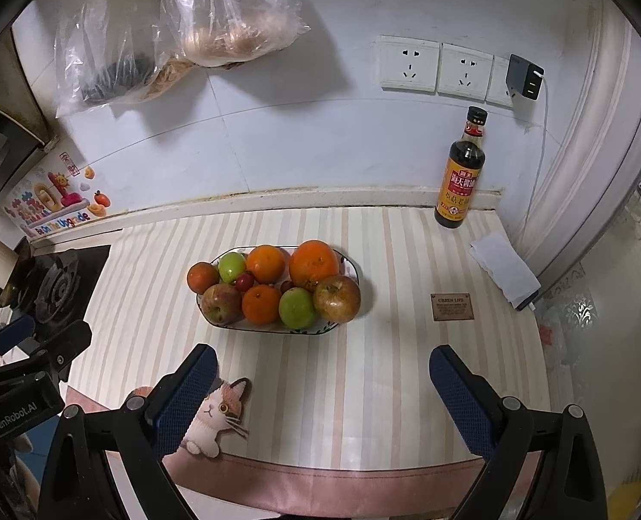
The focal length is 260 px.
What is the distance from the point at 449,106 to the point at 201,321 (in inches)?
21.91

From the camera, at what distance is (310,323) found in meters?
0.37

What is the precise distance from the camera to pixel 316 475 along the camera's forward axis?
0.895 feet

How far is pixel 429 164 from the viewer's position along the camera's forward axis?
45.0 centimetres

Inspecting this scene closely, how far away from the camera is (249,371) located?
14.55 inches

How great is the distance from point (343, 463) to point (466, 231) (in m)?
0.47

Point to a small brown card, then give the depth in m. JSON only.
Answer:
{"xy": [452, 307], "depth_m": 0.393}

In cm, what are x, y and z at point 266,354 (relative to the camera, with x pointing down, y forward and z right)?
(14.4, 38.3, -8.3)

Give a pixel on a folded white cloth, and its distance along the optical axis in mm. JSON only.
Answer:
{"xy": [503, 268], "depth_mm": 403}

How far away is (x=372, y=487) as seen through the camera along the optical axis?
254 millimetres

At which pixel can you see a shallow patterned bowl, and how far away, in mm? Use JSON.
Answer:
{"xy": [346, 262], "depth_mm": 434}

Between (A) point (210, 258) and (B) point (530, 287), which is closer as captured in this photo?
(B) point (530, 287)

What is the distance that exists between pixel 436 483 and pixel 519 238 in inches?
19.42

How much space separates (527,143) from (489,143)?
0.09 m

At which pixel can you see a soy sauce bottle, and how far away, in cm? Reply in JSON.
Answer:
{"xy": [461, 174], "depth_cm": 37.9}

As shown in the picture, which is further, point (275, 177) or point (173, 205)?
point (173, 205)

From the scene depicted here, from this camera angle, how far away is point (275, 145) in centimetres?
43.9

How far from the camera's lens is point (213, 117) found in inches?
15.16

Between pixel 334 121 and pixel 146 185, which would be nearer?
pixel 334 121

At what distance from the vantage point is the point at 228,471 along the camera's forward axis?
27.8cm

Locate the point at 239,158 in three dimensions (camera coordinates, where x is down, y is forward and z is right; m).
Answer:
(-0.193, 0.463, -0.153)
